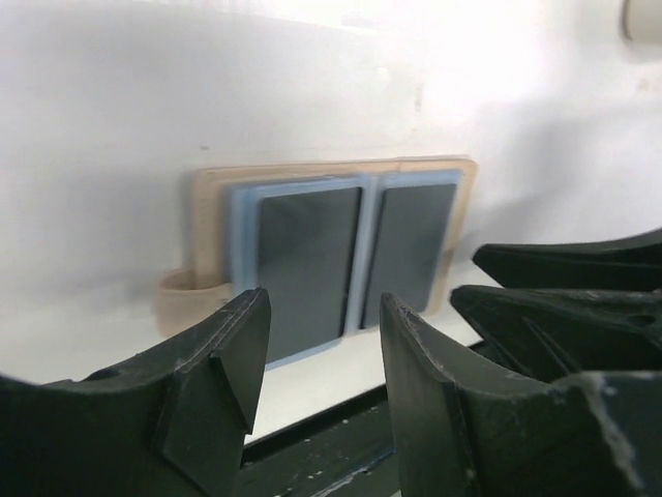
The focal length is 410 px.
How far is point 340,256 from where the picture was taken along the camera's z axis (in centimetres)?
19.6

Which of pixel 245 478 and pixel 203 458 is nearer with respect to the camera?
pixel 203 458

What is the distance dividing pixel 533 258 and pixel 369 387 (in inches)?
5.32

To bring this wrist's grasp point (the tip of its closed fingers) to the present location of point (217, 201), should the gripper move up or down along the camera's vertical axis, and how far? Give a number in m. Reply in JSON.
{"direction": "up", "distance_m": 0.036}

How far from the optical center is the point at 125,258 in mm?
150

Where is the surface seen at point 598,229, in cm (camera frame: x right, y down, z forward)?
(24.4, -2.1, 37.2)

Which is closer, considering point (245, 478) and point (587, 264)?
point (587, 264)

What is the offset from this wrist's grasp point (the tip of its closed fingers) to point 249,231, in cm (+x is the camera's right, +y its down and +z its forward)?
(-3.0, -2.5, 1.2)

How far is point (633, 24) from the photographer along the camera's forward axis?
0.825 ft

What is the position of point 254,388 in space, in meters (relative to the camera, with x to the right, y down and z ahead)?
(-0.026, 0.043, 0.128)

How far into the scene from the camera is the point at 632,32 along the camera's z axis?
0.844 feet

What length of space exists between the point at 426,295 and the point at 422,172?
0.277ft

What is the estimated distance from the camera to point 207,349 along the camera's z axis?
0.291 ft

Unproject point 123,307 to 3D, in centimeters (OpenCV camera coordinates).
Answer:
(-8.3, 2.1, 15.8)

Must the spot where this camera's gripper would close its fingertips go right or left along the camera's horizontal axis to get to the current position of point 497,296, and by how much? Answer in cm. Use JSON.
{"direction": "right", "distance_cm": 8.2}

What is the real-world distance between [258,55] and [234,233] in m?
0.07

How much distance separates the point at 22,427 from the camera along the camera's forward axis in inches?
1.54

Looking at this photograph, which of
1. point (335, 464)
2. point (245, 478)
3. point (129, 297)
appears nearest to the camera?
point (129, 297)

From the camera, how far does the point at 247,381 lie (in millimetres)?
118

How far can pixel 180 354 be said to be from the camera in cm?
8.5

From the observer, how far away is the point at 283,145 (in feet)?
0.55

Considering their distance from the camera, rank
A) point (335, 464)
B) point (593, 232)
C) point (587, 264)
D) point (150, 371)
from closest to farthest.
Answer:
point (150, 371)
point (587, 264)
point (335, 464)
point (593, 232)

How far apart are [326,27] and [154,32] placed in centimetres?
6.3

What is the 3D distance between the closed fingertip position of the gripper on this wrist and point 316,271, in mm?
41

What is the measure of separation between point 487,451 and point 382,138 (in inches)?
6.38

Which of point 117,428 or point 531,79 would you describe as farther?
point 531,79

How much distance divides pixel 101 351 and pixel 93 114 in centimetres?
9.2
